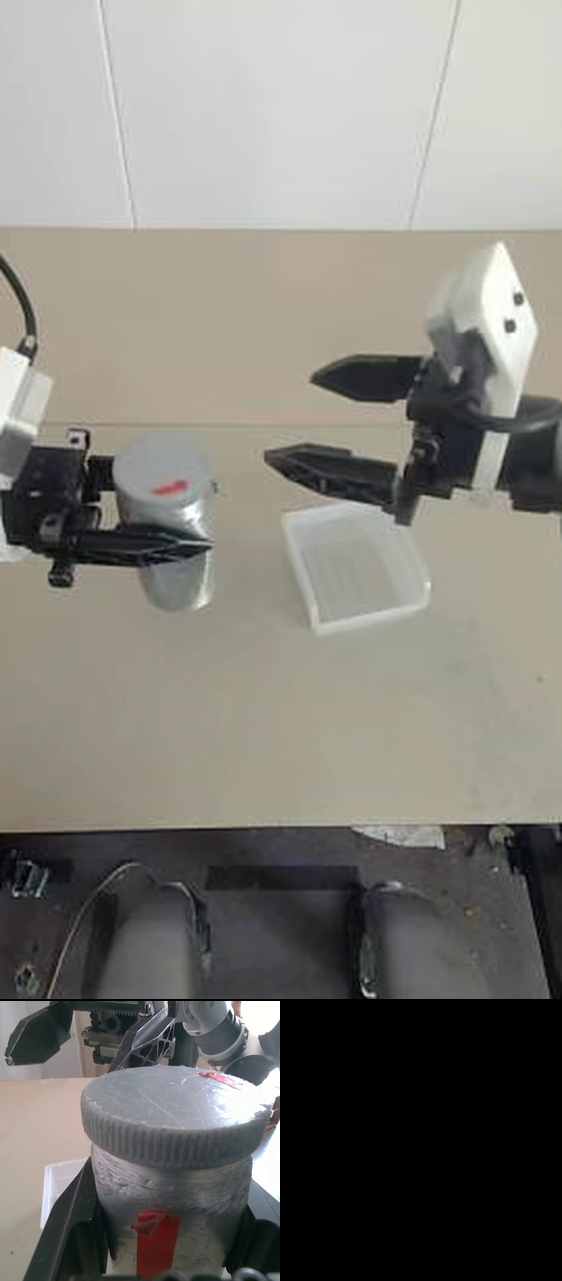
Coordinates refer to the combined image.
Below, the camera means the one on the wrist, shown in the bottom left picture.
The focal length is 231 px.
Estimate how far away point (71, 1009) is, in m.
0.152
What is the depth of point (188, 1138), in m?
0.051
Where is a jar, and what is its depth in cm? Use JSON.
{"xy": [181, 1187], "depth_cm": 5.4}
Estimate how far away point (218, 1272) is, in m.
0.070
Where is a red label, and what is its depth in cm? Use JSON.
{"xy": [155, 1237], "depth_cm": 5.9}
